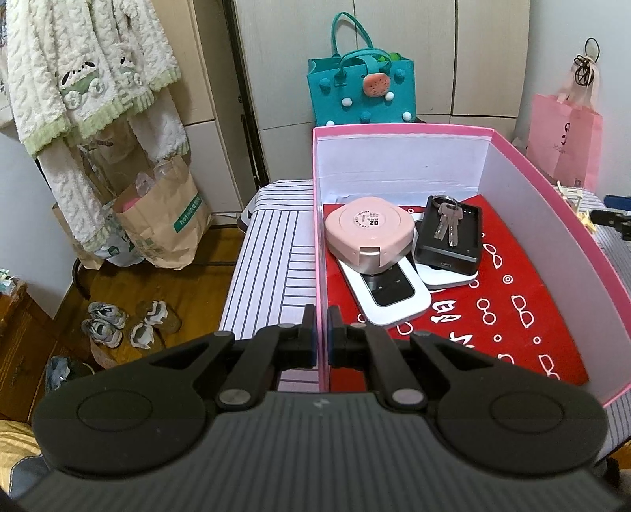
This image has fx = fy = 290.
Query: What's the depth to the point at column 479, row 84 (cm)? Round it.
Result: 85
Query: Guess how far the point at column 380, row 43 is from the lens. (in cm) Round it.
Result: 76
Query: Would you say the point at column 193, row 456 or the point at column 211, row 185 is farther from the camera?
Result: point at column 211, row 185
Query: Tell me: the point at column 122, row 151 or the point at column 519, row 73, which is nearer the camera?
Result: point at column 519, row 73
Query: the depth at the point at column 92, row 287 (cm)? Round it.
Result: 114
